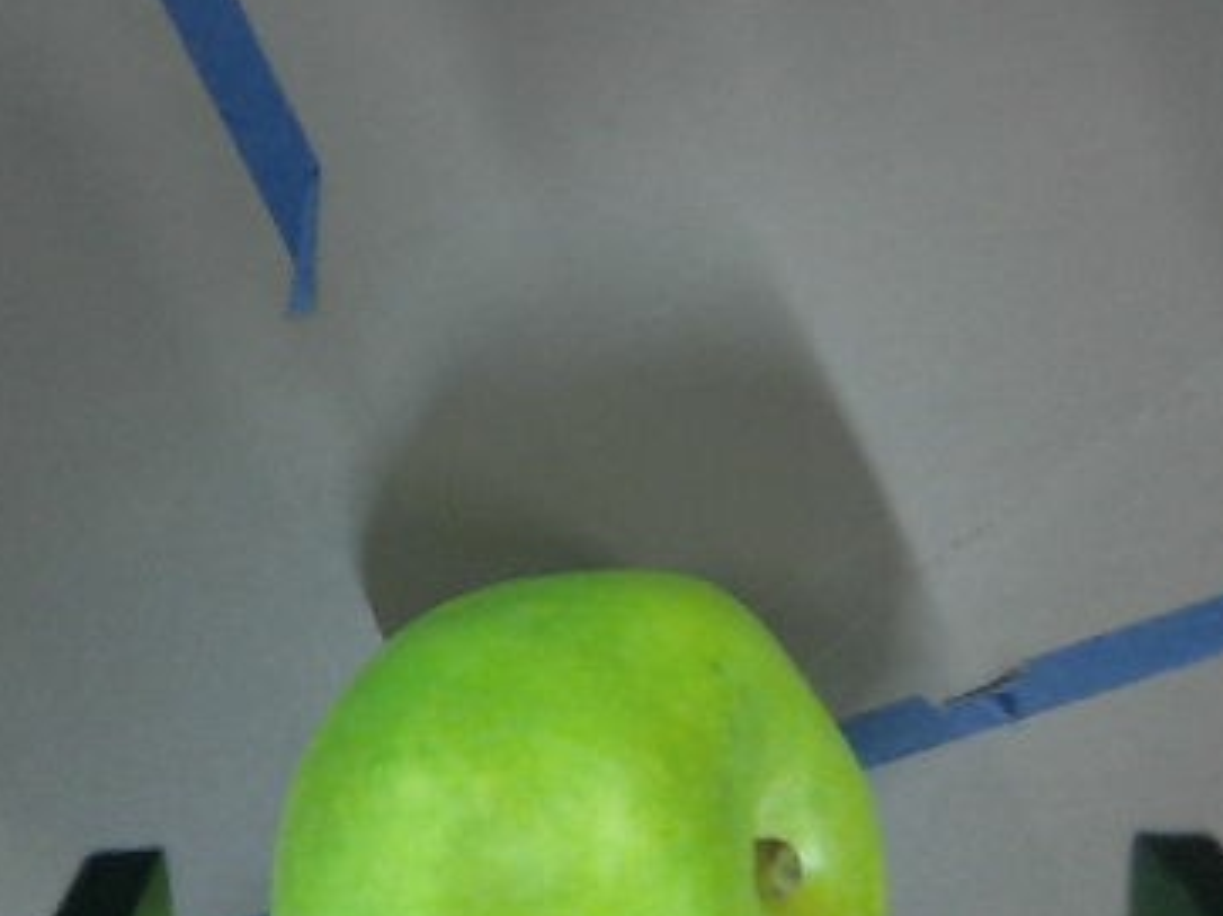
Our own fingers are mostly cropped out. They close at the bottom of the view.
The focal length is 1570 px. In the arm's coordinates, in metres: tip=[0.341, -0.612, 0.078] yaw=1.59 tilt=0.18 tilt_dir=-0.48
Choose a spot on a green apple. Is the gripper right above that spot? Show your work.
Green apple: pixel (579, 853)
Going straight down, the gripper lands at: (645, 676)
Gap right in the picture ≈ -0.007 m
Gap up in the picture ≈ -0.016 m
Picture right, in the arm's axes = (cos(yaw), sin(yaw)) = (cos(1.59), sin(1.59)) = (-0.019, 1.000)
Picture up, in the arm's axes = (-sin(yaw), cos(yaw)) = (-1.000, -0.019)
Move = gap right * picture right + gap up * picture up = -0.007 * (-0.019, 1.000) + (-0.016) * (-1.000, -0.019) = (0.016, -0.007) m
New position = tip + move = (0.341, -0.612) + (0.016, -0.007) = (0.357, -0.619) m
Length of the move = sqrt(0.016^2 + (-0.007)^2) = 0.017 m
Lined up (within 0.02 m)? 0.017 < 0.02, so yes
